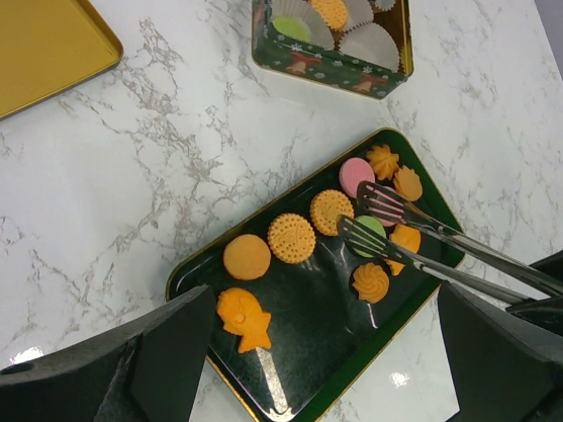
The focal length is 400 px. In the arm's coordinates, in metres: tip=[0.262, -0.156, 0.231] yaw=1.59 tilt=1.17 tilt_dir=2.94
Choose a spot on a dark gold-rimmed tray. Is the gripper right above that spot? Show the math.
Dark gold-rimmed tray: pixel (325, 333)
Where the gripper would land: (210, 320)
Gap right in the picture ≈ 0.112 m
Gap up in the picture ≈ -0.011 m
Picture right, in the arm's axes = (cos(yaw), sin(yaw)) = (cos(1.59), sin(1.59)) = (-0.019, 1.000)
Picture up, in the arm's axes = (-sin(yaw), cos(yaw)) = (-1.000, -0.019)
Move = gap right * picture right + gap up * picture up = 0.112 * (-0.019, 1.000) + (-0.011) * (-1.000, -0.019) = (0.009, 0.112) m
Goal = tip + move = (0.262, -0.156) + (0.009, 0.112) = (0.271, -0.044) m
Distance to move = sqrt(0.009^2 + 0.112^2) = 0.112 m
Lined up (within 0.02 m)? 0.112 >= 0.02, so no
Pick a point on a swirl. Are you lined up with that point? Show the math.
Swirl: pixel (370, 278)
Where the gripper would land: (210, 320)
Gap right in the picture ≈ 0.156 m
Gap up in the picture ≈ 0.044 m
Picture right, in the arm's axes = (cos(yaw), sin(yaw)) = (cos(1.59), sin(1.59)) = (-0.019, 1.000)
Picture up, in the arm's axes = (-sin(yaw), cos(yaw)) = (-1.000, -0.019)
Move = gap right * picture right + gap up * picture up = 0.156 * (-0.019, 1.000) + 0.044 * (-1.000, -0.019) = (-0.047, 0.155) m
Goal = tip + move = (0.262, -0.156) + (-0.047, 0.155) = (0.215, -0.001) m
Distance to move = sqrt((-0.047)^2 + 0.155^2) = 0.162 m
Lined up (within 0.02 m)? 0.162 >= 0.02, so no
